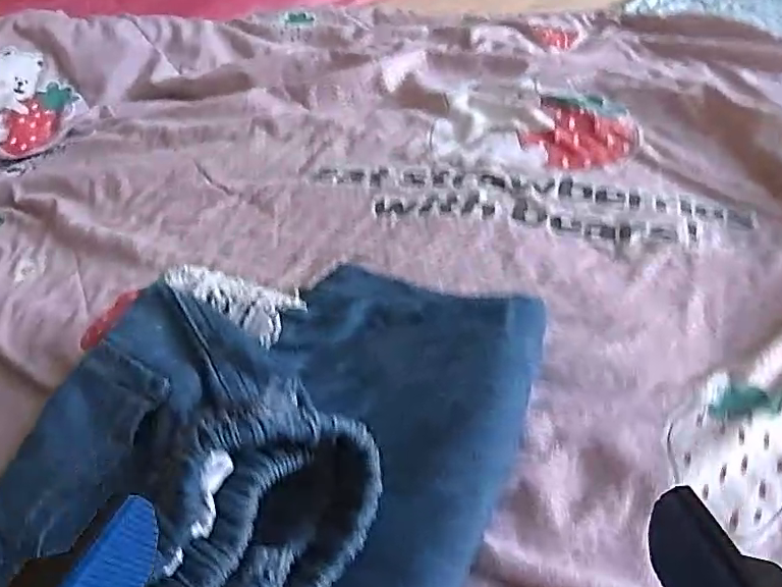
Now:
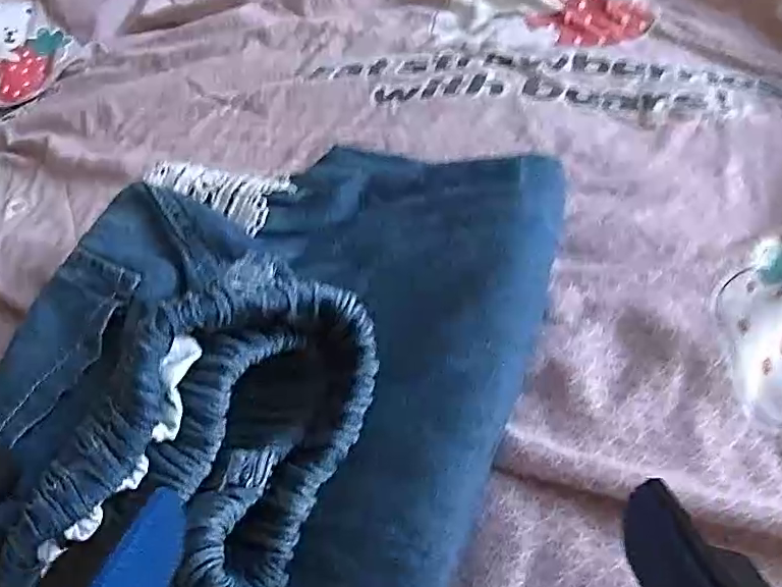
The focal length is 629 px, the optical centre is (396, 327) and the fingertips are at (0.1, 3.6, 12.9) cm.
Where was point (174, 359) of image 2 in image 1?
[211, 470]
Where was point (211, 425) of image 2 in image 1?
[239, 525]
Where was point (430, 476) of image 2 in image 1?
[420, 577]
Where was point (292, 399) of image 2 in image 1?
[303, 503]
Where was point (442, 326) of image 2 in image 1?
[434, 452]
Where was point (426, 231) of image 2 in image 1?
[423, 362]
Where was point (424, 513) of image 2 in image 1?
out of view
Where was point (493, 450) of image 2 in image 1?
[472, 556]
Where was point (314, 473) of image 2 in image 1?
[327, 572]
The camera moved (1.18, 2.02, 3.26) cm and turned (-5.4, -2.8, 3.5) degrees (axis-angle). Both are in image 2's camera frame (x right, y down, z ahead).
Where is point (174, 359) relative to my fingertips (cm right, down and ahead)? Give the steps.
Same point in image 1: (211, 470)
Lens distortion: small
With the camera's turn undone = (211, 470) rotated by (5.4, 2.8, -3.5) degrees = (254, 417)
Shift in x = 254 - 174 = 80 px
Pixels from centre = 254 - 396 = -142 px
Depth = (focal length * move right - pixels from centre * move ahead) / shift = (629 * 1.18 - (-142) * 3.26) / 80 = (742.22 - (-462.92)) / 80 = 1205.14 / 80 = 15.1 cm
Right of the camera: about -5.5 cm
Down from the camera: about 0.8 cm
From the fingertips = (right, down, depth) - fingertips = (-5.5, 0.8, 15.1) - (0.1, 3.6, 12.9) = (-5.6, -2.8, 2.2) cm
Between the fingers? no
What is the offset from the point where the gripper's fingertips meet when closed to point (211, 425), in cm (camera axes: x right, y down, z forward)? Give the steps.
Same point in image 1: (239, 525)
Lens distortion: small
With the camera's turn undone = (239, 525) rotated by (5.4, 2.8, -3.5) degrees = (285, 468)
Shift in x = 285 - 211 = 74 px
Pixels from centre = 285 - 396 = -111 px
Depth = (focal length * move right - pixels from centre * move ahead) / shift = (629 * 1.18 - (-111) * 3.26) / 74 = (742.22 - (-361.86)) / 74 = 1104.08 / 74 = 14.9 cm
Right of the camera: about -4.6 cm
Down from the camera: about 2.4 cm
From the fingertips = (right, down, depth) - fingertips = (-4.6, 2.4, 14.9) - (0.1, 3.6, 12.9) = (-4.7, -1.2, 2.0) cm
Between the fingers? no
